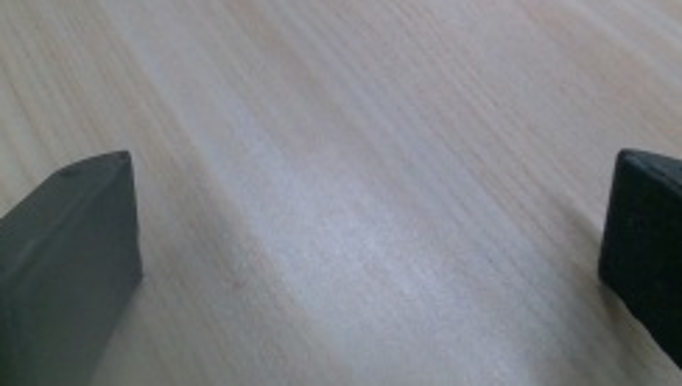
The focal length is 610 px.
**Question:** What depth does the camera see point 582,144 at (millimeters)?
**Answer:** Maybe 117 mm.

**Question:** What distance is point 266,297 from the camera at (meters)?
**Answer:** Roughly 0.103 m from the viewpoint.

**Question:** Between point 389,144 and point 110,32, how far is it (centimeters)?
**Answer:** I get 6.4 cm.

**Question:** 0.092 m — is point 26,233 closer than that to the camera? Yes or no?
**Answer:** yes

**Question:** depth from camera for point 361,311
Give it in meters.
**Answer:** The depth is 0.102 m.

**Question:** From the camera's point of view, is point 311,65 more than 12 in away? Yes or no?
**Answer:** no

